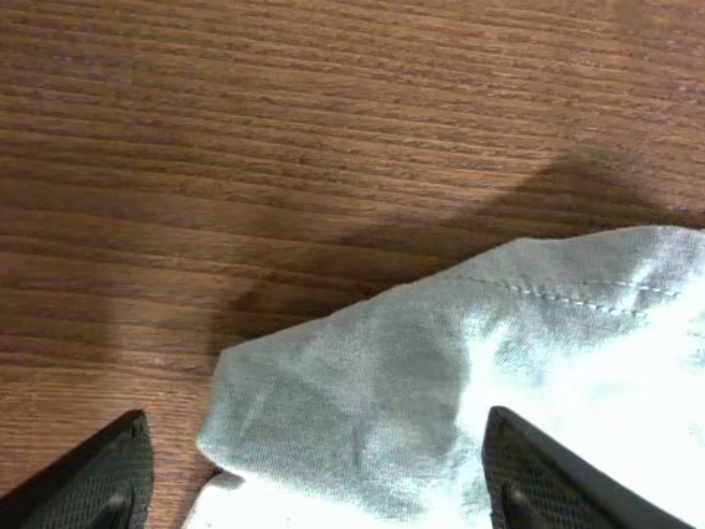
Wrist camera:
| the cloth located at (611, 331) side relative to gripper (left/right) | Right. |
| remaining gripper advance to the cloth located at (611, 331) | 1 inch. |
